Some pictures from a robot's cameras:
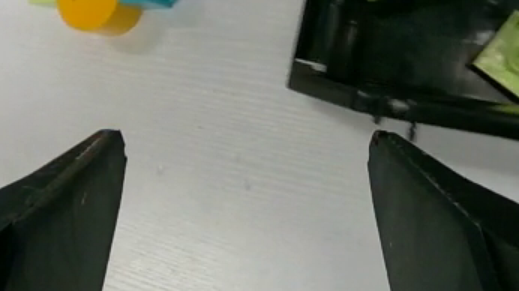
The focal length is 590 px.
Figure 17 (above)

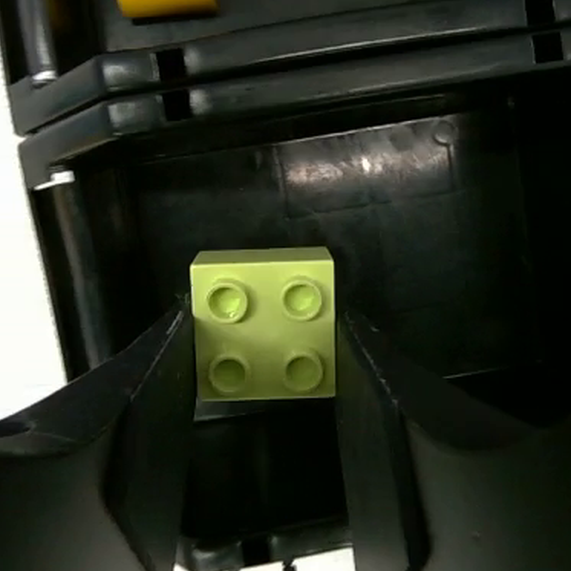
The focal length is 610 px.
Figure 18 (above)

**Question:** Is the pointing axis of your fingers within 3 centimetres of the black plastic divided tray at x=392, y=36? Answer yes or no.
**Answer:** no

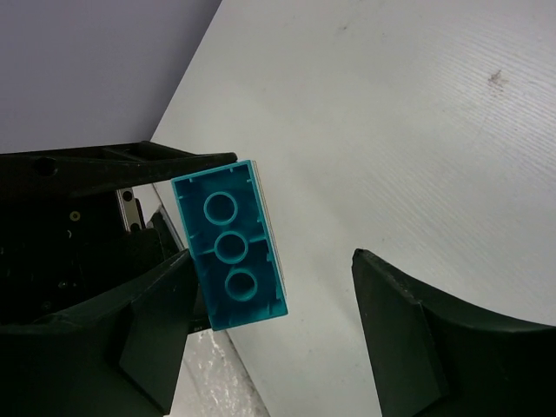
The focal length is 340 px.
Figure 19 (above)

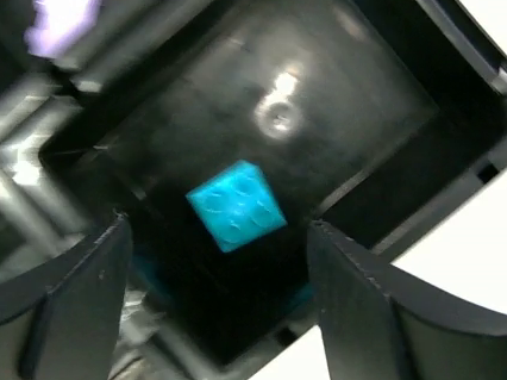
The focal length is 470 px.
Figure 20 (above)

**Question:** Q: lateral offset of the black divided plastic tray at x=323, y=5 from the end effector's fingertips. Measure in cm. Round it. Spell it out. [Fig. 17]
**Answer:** four centimetres to the right

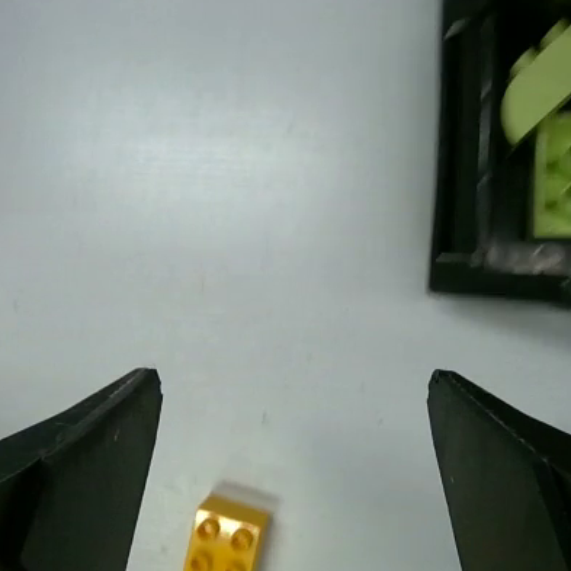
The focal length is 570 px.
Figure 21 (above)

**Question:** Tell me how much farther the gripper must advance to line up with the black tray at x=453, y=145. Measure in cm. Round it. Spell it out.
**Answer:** eleven centimetres

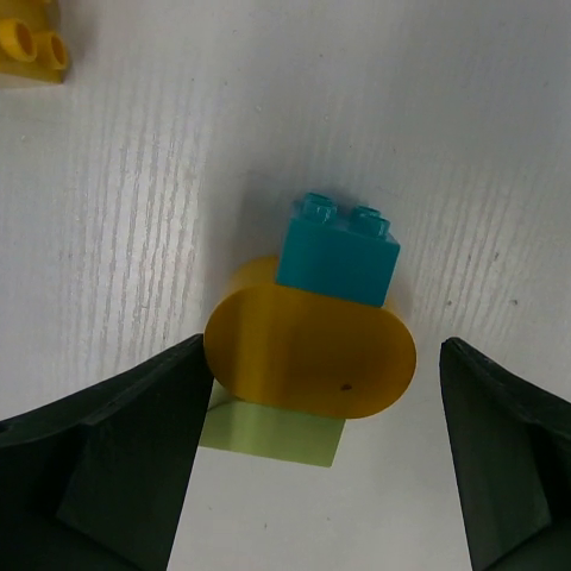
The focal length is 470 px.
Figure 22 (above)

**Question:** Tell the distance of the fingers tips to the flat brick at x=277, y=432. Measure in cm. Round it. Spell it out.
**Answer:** three centimetres

